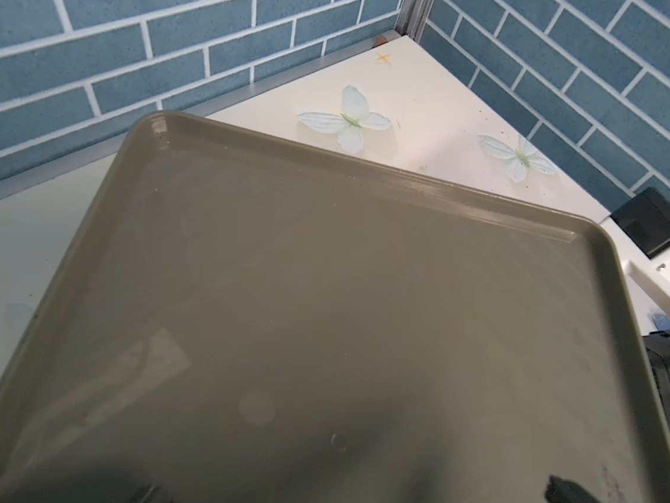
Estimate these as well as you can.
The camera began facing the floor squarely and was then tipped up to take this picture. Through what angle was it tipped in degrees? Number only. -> 32
